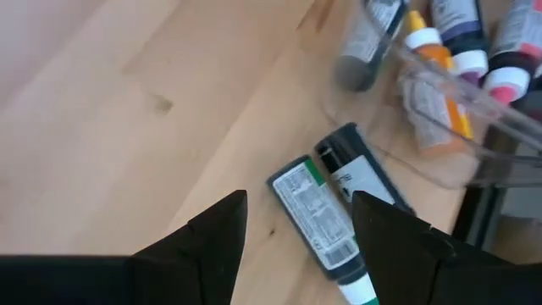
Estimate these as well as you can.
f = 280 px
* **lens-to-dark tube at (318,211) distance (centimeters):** 18.0
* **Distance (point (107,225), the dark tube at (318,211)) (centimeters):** 14.4
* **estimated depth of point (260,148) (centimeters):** 21.4
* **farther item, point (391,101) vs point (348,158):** point (391,101)
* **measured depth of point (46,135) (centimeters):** 19.5
